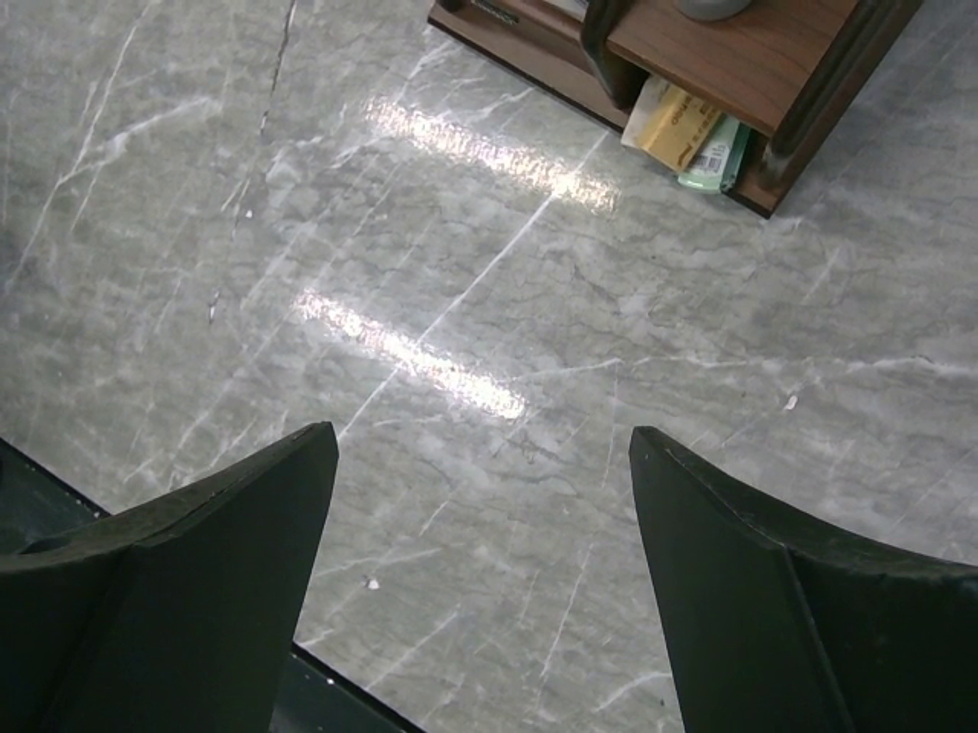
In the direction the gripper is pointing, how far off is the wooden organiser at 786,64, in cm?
11.6cm from the fingertips.
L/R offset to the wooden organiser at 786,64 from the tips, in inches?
Should be 3.8in right.
